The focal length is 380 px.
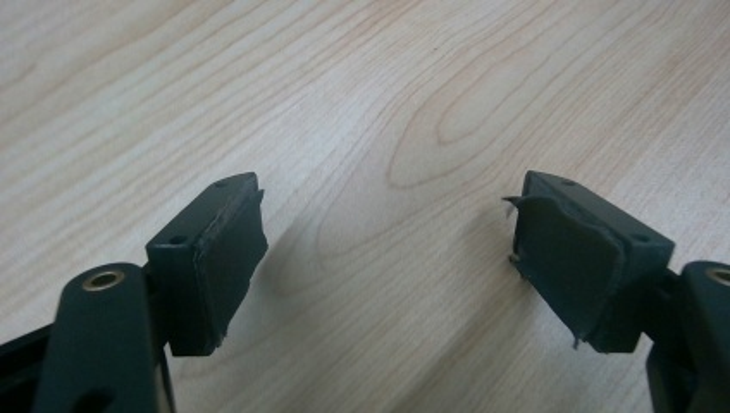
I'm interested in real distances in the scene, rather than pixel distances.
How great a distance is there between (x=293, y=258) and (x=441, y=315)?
4.3 centimetres

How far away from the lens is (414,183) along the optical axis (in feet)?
0.368

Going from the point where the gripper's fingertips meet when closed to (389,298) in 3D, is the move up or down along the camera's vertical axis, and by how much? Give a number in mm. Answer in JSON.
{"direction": "down", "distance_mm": 23}

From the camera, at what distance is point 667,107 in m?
0.117

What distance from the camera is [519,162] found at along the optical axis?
0.370ft

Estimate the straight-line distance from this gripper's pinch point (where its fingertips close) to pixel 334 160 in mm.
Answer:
26

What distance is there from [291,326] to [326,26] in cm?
10.6

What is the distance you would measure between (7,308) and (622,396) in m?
0.165

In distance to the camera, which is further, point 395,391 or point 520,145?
point 520,145

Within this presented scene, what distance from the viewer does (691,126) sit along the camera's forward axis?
11.4 centimetres

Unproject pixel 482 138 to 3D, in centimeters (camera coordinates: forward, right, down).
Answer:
(11.7, 3.7, -2.1)

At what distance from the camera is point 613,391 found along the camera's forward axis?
89 millimetres

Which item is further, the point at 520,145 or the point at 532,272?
the point at 520,145

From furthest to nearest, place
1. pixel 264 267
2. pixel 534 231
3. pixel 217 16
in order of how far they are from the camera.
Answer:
pixel 217 16 → pixel 264 267 → pixel 534 231

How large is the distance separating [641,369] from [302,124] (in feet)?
0.378

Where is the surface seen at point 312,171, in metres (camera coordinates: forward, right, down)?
(0.116, -0.016, -0.011)

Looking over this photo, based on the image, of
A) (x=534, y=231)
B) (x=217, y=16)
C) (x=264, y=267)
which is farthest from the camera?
(x=217, y=16)

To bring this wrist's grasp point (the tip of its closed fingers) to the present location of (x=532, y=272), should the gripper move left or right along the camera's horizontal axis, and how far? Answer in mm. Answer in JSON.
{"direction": "right", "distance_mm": 30}

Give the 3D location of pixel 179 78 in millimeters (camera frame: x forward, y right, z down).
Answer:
(133, -66, -46)

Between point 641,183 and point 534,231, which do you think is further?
point 641,183

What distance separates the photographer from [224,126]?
12.4 cm

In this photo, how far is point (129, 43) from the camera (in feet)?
0.461

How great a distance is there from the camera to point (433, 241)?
0.105 metres

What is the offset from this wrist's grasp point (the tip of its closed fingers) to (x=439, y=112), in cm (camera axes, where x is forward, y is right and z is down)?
(0.9, 1.4, -3.2)

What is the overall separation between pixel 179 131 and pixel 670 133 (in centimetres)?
15.6

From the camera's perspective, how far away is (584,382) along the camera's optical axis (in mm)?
90
